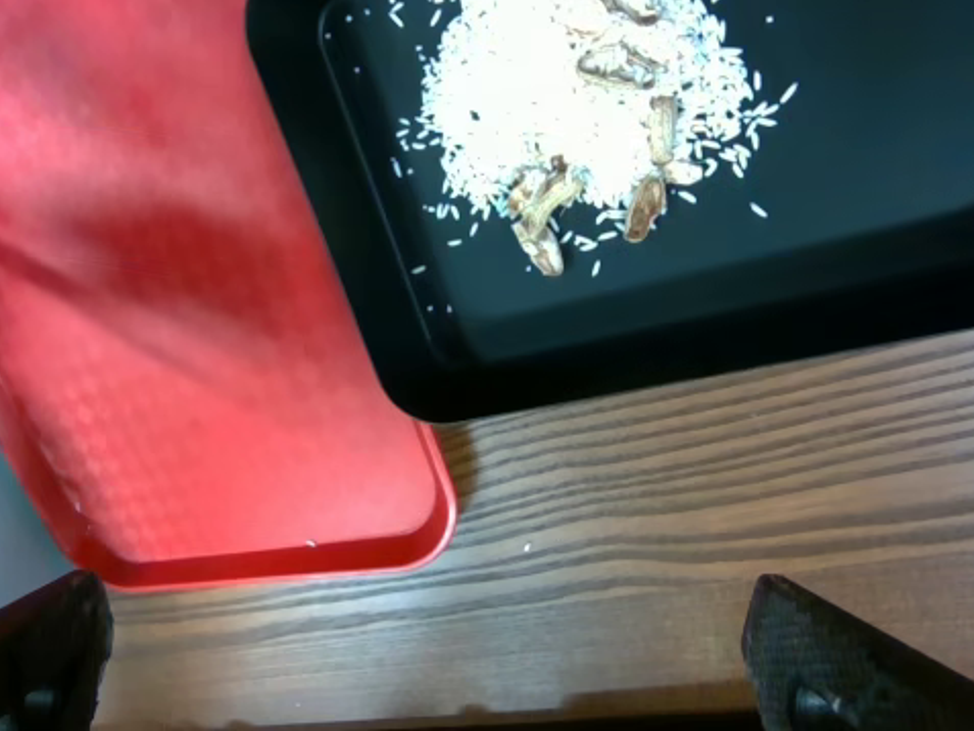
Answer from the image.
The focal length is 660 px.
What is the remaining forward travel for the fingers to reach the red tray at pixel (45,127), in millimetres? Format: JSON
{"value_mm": 280}
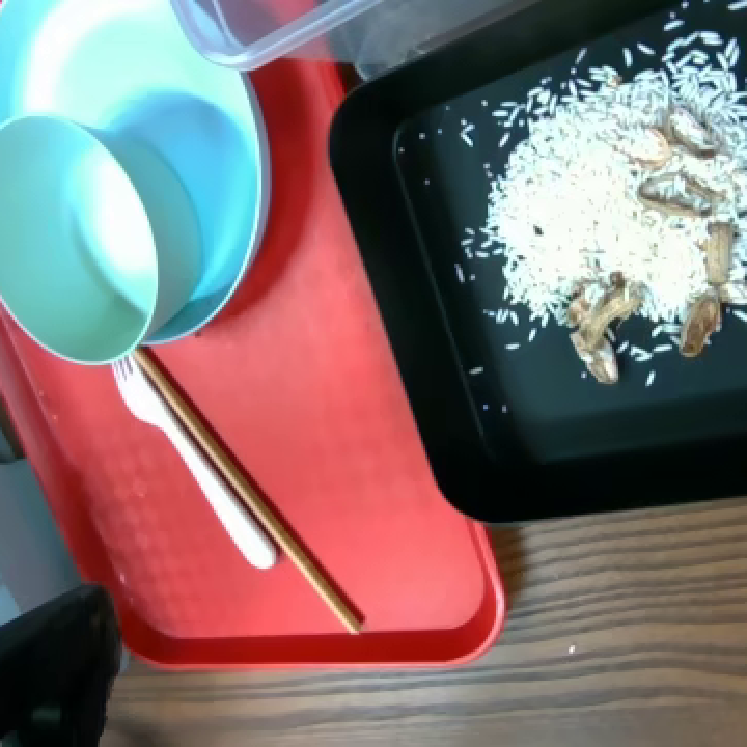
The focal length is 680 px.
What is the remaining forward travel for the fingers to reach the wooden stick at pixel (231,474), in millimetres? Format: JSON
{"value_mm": 252}
